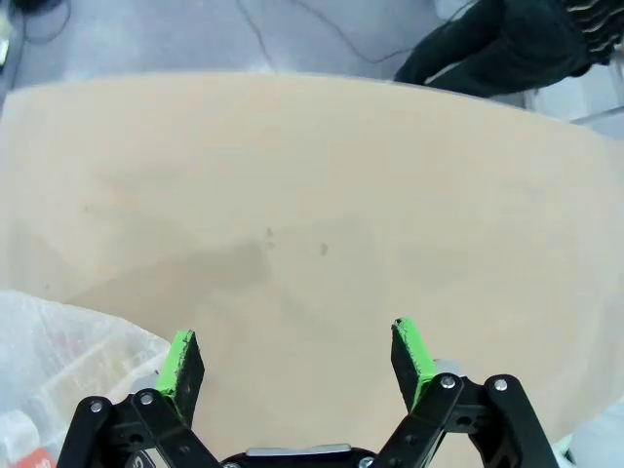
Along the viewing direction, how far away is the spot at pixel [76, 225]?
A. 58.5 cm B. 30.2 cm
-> B.
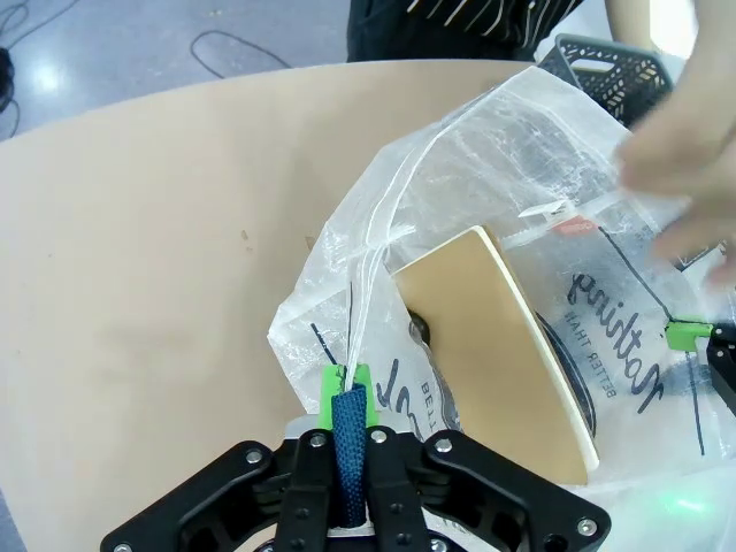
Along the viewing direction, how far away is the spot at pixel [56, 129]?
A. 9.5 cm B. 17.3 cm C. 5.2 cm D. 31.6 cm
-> D.
